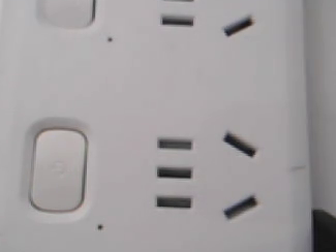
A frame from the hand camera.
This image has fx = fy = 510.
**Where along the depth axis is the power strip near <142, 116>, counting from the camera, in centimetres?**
10.6 centimetres

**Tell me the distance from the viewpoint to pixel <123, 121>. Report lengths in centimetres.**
10.6 centimetres

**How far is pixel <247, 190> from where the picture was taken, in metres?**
0.105 metres

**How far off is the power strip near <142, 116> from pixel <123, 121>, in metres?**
0.004 metres

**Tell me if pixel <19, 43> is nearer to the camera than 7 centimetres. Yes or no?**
no

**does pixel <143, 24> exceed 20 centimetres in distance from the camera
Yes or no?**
no

